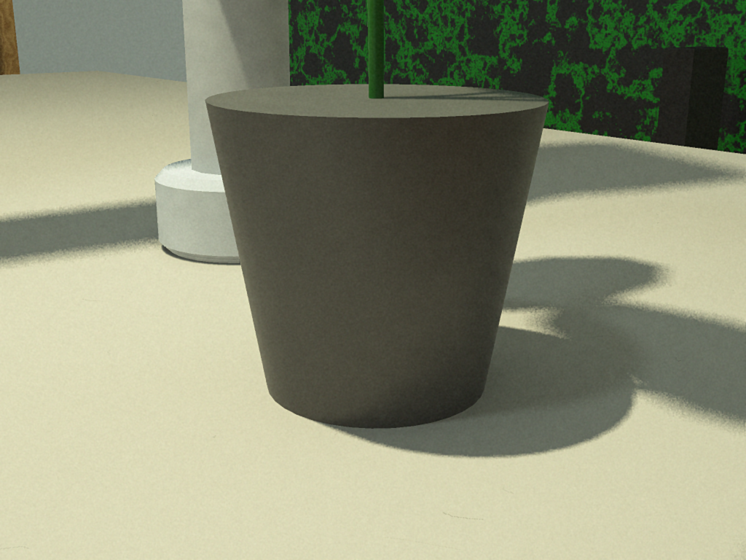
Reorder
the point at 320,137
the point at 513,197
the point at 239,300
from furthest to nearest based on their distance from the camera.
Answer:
the point at 239,300, the point at 513,197, the point at 320,137

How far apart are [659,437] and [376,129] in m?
0.11

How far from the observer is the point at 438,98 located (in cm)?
23.8

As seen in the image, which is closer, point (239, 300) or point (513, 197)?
point (513, 197)

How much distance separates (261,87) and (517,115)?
0.19 m

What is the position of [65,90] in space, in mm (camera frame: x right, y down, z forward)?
(-394, -243, 1161)

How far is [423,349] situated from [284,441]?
0.04 m

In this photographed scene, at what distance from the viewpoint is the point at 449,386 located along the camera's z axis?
23.3 centimetres

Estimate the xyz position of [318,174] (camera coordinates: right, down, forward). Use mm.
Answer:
(-12, -24, 203)

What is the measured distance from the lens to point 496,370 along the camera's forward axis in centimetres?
26.8

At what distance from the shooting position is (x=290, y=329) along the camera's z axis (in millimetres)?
227

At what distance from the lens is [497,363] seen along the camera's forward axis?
0.27m

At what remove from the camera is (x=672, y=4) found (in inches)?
121.02

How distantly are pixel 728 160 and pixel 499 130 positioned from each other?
0.49 m

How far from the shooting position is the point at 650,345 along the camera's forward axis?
288 mm

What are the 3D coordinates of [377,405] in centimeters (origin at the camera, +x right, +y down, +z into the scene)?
(0.1, 3.1, 22.8)

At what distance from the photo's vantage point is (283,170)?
207mm

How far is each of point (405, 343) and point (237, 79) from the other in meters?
0.19

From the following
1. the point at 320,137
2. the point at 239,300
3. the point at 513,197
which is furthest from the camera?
the point at 239,300

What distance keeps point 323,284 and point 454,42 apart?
12.808 ft

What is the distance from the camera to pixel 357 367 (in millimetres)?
224

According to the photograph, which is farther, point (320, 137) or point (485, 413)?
point (485, 413)
